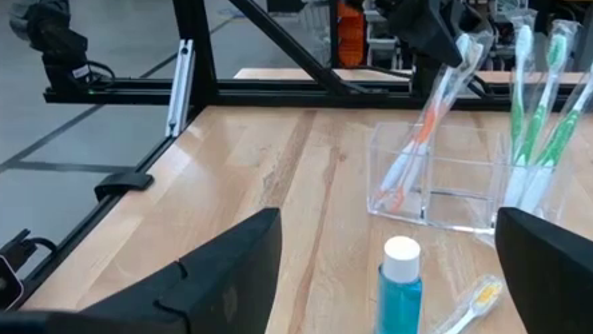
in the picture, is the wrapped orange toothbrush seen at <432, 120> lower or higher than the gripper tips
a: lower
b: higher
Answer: b
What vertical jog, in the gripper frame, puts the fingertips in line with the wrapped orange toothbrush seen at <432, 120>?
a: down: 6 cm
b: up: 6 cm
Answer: a
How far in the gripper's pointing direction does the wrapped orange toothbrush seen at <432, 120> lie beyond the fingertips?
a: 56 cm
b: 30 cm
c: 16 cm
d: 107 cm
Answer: b
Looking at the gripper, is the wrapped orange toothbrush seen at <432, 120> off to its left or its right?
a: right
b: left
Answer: a
